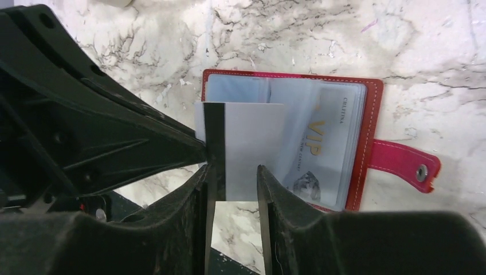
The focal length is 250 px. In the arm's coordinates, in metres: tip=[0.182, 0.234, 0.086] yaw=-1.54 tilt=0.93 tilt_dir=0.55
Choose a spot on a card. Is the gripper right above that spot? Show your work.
Card: pixel (246, 149)
Spot straight below the gripper: (248, 166)
Gap right in the image ≈ 0.001 m
Gap up in the image ≈ 0.012 m
Image right, in the arm's axes = (cos(yaw), sin(yaw)) = (cos(-1.54), sin(-1.54)) = (0.031, -1.000)
Image up, in the arm's axes = (-sin(yaw), cos(yaw)) = (1.000, 0.031)
Move = gap right × image right + gap up × image up = 0.001 × (0.031, -1.000) + 0.012 × (1.000, 0.031) = (0.012, -0.001) m
Target = tip + move = (0.182, 0.234) + (0.012, -0.001) = (0.194, 0.233) m
Length of the move = √(0.012² + (-0.001)²) = 0.012 m
Lined up (within 0.02 m)? 0.012 < 0.02, so yes
